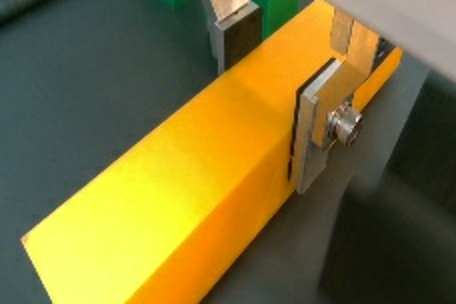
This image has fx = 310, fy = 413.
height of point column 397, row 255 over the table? Measured up from the table, point column 397, row 255 is at 4.5cm.
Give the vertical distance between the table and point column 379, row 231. Measured up from the table, point column 379, row 231 is at 4.8cm.
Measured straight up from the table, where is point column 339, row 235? Measured up from the table, point column 339, row 235 is at 3.5cm.
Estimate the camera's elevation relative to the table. The lens's height over the table is 12.5cm.
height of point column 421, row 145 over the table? Point column 421, row 145 is 2.0cm above the table.
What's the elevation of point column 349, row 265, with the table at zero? Relative to the table, the height of point column 349, row 265 is 2.7cm.
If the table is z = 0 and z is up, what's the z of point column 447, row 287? Measured up from the table, point column 447, row 287 is at 4.7cm.
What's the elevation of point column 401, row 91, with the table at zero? Point column 401, row 91 is 0.0cm above the table.
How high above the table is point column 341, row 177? Measured up from the table, point column 341, row 177 is at 0.0cm.
